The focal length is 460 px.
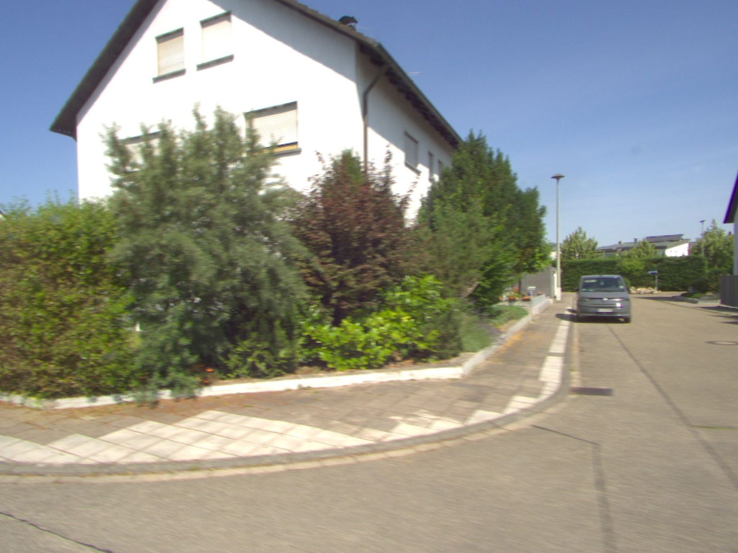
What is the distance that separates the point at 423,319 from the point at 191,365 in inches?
154

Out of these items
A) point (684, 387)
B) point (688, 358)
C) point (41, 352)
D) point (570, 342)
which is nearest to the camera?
point (41, 352)

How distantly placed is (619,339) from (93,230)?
44.1 feet

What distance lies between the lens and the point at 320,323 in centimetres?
737

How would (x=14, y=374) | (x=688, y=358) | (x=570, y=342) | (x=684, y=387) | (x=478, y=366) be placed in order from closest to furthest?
(x=14, y=374) < (x=684, y=387) < (x=478, y=366) < (x=688, y=358) < (x=570, y=342)

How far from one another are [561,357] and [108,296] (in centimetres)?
853

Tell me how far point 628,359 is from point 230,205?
8556 mm

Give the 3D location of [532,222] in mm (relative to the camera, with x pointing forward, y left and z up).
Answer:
(12084, -4163, 1340)

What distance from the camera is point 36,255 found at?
4.89 meters

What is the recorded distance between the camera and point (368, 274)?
738 centimetres

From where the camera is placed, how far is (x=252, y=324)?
20.7ft

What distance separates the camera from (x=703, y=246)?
65.3 meters

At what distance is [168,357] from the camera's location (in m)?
5.53

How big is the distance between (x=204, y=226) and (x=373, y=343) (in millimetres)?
2967

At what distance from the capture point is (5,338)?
5.24 metres

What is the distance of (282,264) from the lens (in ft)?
18.3

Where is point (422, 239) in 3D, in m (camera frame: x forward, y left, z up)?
(9.65, -1.10, 0.74)

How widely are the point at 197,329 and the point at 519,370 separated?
553 centimetres

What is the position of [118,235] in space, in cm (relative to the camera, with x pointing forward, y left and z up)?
(518, 290, 46)

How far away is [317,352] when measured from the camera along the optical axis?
278 inches

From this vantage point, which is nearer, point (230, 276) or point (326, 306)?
point (230, 276)

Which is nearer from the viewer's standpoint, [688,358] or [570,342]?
[688,358]

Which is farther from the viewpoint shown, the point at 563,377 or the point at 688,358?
the point at 688,358
